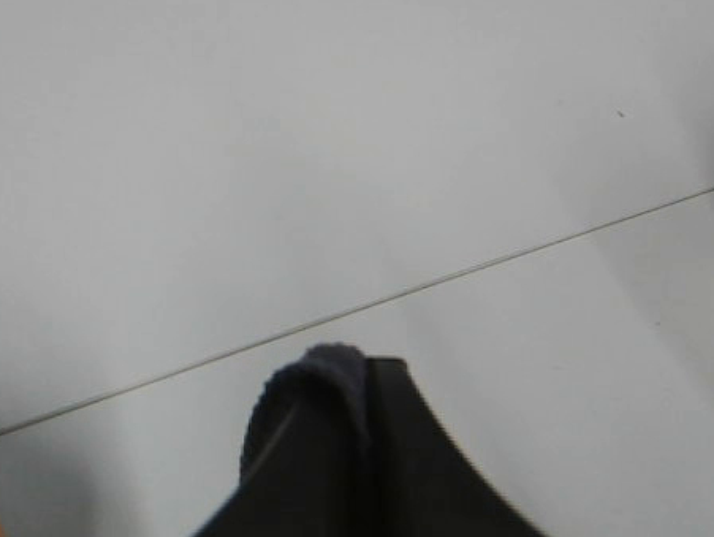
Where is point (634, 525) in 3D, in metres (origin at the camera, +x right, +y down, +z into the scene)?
(0.170, 0.157, 0.498)

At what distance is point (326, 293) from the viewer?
1.904 feet

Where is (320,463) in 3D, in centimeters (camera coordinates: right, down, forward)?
(-0.4, 2.1, 8.8)

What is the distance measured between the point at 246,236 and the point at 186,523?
0.697 feet

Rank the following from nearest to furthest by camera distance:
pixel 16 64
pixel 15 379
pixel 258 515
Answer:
pixel 258 515 → pixel 15 379 → pixel 16 64

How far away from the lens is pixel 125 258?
59.4 centimetres

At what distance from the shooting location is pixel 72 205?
2.034 feet

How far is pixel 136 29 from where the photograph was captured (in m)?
0.729

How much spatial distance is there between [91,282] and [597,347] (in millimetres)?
371

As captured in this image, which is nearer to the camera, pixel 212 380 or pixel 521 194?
pixel 212 380

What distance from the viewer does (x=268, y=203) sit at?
624 millimetres

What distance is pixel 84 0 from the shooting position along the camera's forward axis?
2.460 ft

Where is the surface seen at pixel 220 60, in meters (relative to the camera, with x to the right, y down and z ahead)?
(-0.126, -0.191, 0.708)

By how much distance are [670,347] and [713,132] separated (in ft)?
0.721

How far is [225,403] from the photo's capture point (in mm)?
535

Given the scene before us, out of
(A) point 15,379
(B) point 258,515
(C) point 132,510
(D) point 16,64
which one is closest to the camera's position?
(B) point 258,515

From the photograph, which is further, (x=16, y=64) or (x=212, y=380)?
(x=16, y=64)

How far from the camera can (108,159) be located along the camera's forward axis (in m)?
0.645

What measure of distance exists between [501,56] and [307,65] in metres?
0.180

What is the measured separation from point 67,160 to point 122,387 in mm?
214

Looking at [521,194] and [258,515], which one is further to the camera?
[521,194]

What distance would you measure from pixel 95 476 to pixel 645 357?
0.377 metres

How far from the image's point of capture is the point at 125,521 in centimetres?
49.5
